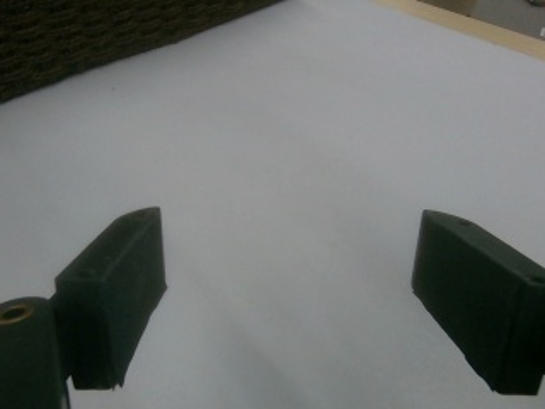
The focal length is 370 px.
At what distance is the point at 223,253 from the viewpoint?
21.3 cm

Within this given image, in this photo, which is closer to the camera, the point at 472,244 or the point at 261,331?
the point at 472,244

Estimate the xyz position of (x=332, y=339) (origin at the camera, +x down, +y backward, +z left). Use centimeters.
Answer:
(6.6, -18.2, -2.9)

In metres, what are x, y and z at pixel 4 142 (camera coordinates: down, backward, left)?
(-0.048, -0.275, 0.207)

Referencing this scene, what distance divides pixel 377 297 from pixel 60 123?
0.270 m

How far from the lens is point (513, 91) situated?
0.326 meters

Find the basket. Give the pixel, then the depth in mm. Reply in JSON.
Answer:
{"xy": [65, 33], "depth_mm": 310}

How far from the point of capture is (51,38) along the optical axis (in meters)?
0.306

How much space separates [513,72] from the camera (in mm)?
346

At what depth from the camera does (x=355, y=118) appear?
11.75 inches

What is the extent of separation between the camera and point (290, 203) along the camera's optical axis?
239 millimetres

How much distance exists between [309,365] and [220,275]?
6.6 centimetres

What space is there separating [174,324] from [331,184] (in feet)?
0.435

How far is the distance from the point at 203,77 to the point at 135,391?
26.4 centimetres

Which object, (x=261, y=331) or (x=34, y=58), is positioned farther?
(x=34, y=58)

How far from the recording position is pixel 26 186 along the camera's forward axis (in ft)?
0.802

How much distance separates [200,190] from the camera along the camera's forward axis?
246 mm

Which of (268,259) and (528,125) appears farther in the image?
(528,125)
